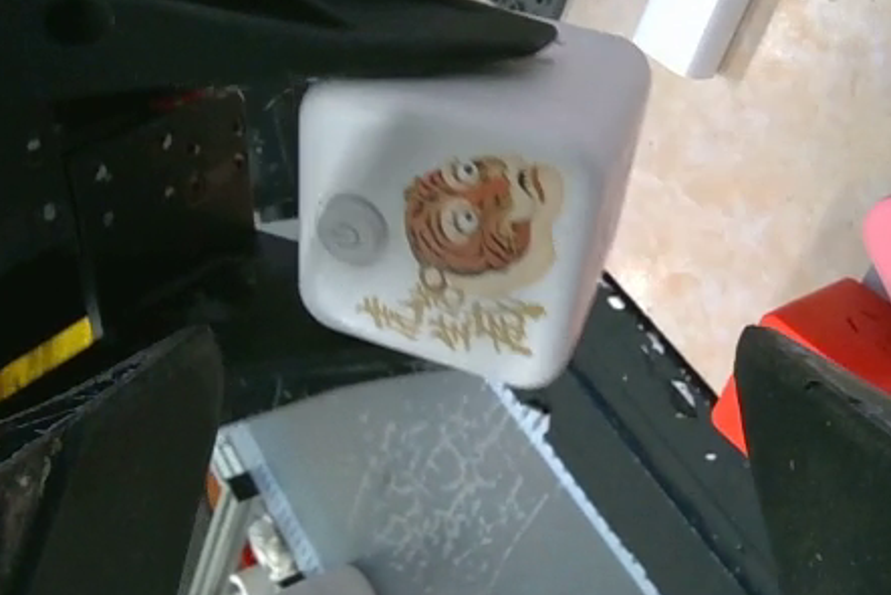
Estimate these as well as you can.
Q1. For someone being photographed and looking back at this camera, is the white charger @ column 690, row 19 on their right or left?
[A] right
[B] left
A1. B

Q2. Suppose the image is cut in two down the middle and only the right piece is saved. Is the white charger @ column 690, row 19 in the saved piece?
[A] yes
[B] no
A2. A

